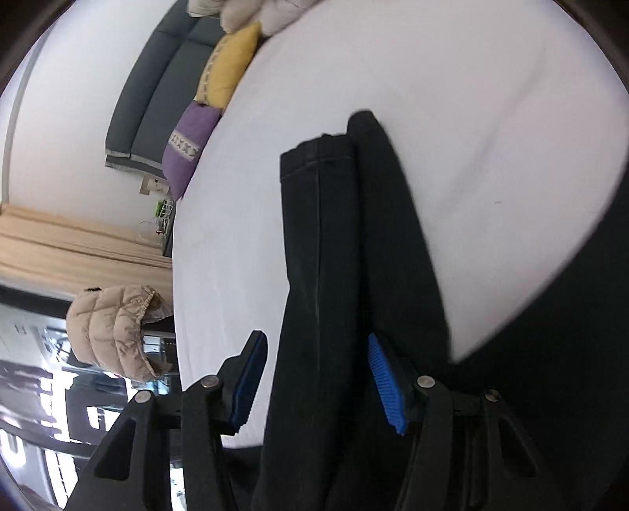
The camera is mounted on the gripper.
point (171,170) depth from viewpoint ... 872 mm
the purple cushion camera distance ... 802 mm
d(the grey headboard @ (157,98), point (477,422)) ... 1921 mm
camera-to-yellow cushion distance ... 669 mm
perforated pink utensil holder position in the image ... perforated pink utensil holder not visible
point (228,330) distance from viewpoint ... 278 mm
